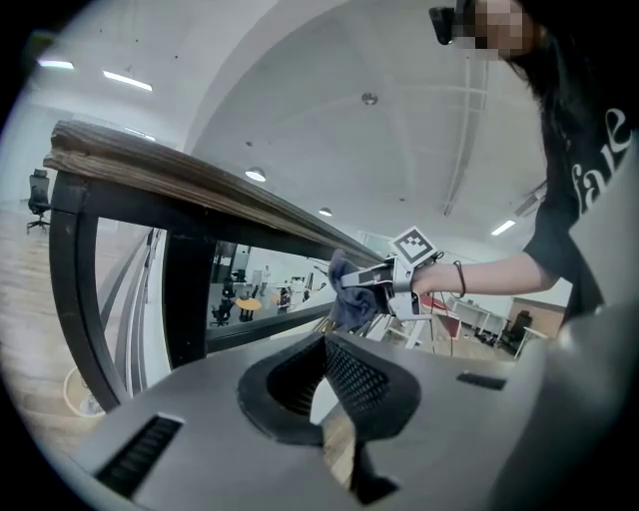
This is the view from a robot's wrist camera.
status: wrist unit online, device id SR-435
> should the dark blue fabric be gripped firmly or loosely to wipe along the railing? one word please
firmly
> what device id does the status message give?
the device id is SR-435.
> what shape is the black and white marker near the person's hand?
a square
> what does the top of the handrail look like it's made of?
it looks like it's made of wood.
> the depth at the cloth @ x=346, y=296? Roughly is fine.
The distance between the lens and the cloth @ x=346, y=296 is 0.3 m.
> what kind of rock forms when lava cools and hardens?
igneous rock
